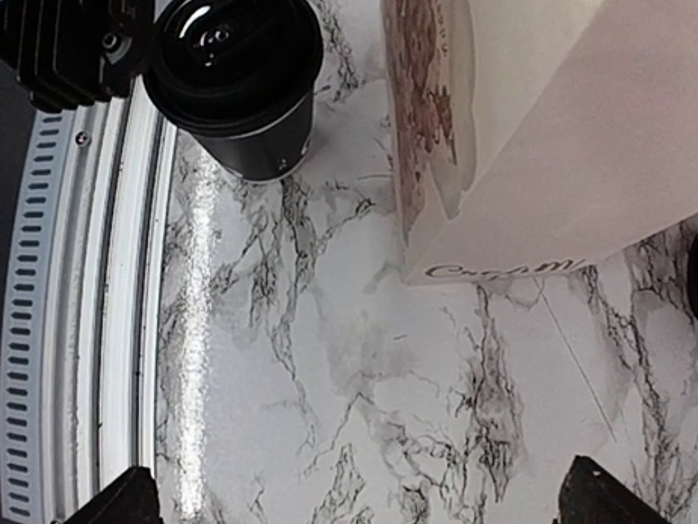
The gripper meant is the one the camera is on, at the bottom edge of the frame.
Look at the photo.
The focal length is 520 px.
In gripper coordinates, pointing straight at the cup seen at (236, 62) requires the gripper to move up.
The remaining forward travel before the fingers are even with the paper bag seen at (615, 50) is 0.02 m.
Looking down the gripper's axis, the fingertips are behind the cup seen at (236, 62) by 0.17 m.
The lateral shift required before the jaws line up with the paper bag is 0.04 m right.
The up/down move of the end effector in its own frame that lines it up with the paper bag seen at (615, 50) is 0.08 m up.
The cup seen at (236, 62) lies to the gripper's left.
